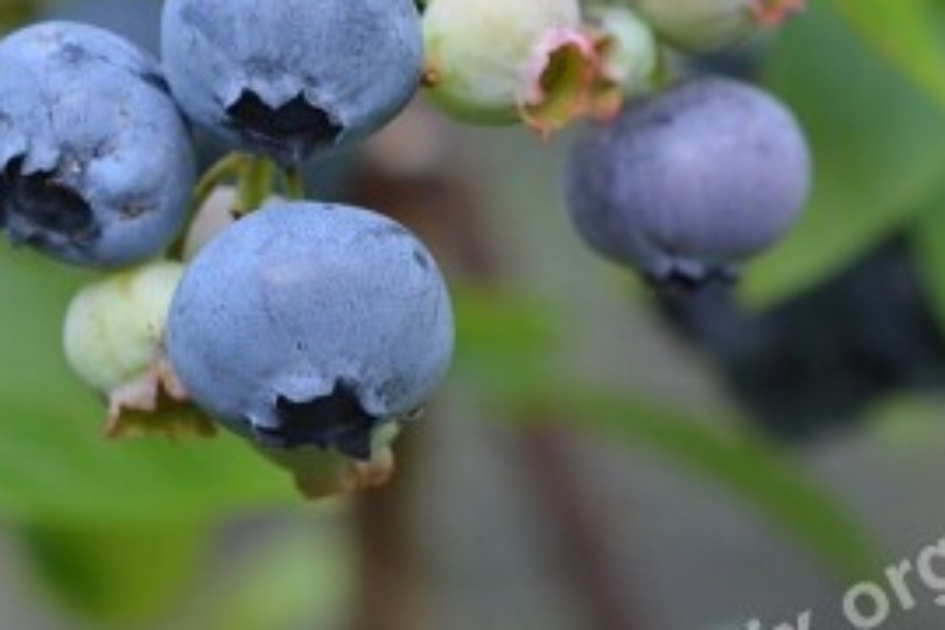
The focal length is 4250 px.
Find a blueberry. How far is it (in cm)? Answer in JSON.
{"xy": [313, 330], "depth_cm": 21.7}
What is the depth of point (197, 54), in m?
0.22
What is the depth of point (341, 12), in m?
0.22
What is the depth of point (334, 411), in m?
0.22
